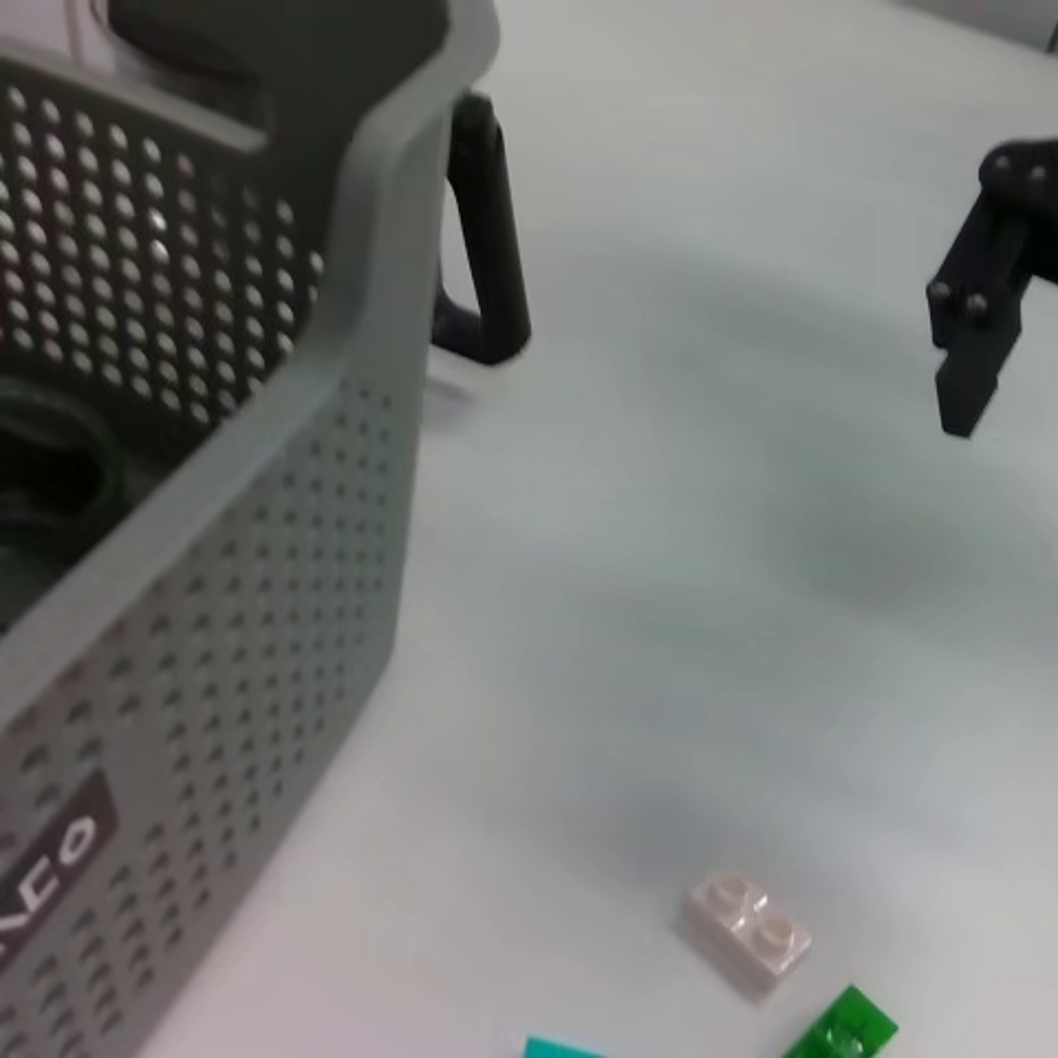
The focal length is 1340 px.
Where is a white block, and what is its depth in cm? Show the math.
Position in the image: (757, 935)
Endpoints: (704, 883), (789, 969)
Size in the image = √((789 - 704)² + (969 - 883)²) = 121 px
Physical size ≈ 3.1 cm
Depth = focal length · physical size / size in the image = 1340 · 3.1 / 121 = 34.3 cm
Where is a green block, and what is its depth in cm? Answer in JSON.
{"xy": [854, 1023], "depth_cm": 33.2}
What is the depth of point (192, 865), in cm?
28.1
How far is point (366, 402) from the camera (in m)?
0.282
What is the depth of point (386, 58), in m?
0.296
